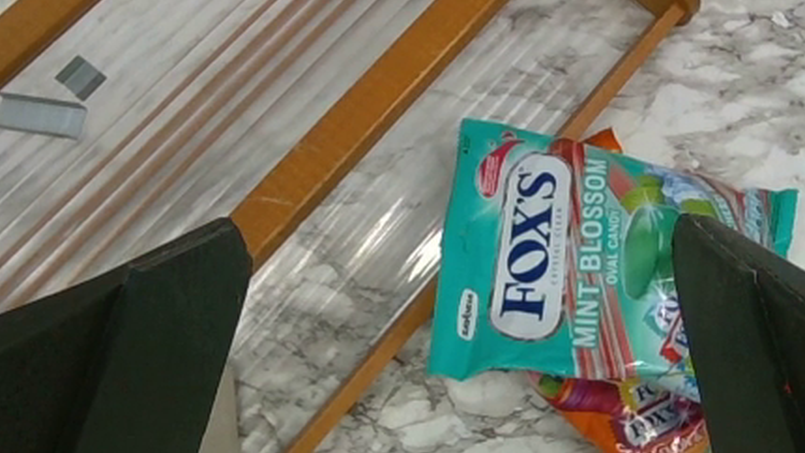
The side-to-side move that centers the gripper on the slatted wooden rack at (x=450, y=29) is 8 mm left.
With the gripper as reference, the orange packet at (x=646, y=440) sits to the right.
Along the tool axis, the slatted wooden rack at (x=450, y=29) sits beyond the tool tip by 126 mm.
The orange packet at (x=646, y=440) is at a depth of 341 mm.
